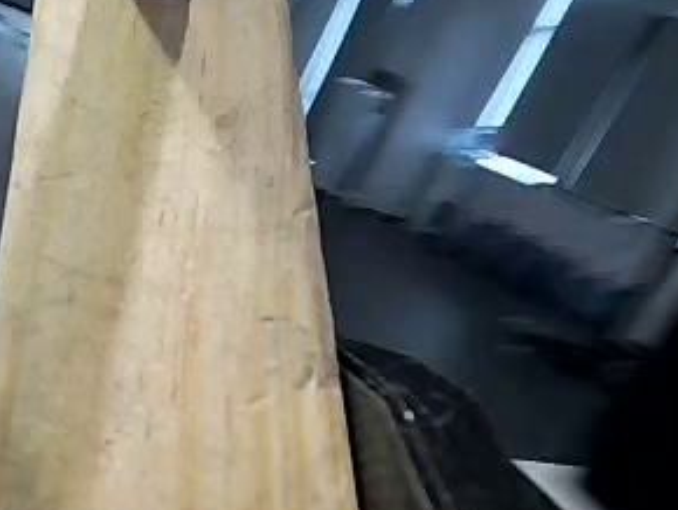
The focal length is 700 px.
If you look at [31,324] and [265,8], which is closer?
[31,324]

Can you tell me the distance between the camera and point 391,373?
77mm

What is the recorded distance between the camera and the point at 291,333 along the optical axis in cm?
7.7

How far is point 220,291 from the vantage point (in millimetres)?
78

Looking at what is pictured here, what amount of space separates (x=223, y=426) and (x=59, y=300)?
0.02 m

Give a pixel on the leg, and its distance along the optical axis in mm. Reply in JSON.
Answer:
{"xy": [169, 309], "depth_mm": 76}

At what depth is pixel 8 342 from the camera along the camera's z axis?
0.07 meters

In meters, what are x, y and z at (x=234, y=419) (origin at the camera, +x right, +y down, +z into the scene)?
(-0.010, 0.017, 0.071)

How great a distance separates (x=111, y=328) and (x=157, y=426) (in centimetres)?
1.3

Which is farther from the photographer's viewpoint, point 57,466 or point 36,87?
point 36,87

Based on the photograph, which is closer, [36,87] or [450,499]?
[450,499]

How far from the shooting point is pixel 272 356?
2.97 inches

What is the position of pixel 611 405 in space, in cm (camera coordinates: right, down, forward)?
(29.0, 16.8, 84.7)

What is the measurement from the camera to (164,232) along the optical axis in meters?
0.08

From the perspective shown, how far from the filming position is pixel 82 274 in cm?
7.7

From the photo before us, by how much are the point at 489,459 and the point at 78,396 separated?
4.1cm

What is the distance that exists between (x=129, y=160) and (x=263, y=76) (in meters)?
0.02

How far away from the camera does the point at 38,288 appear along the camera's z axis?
76mm
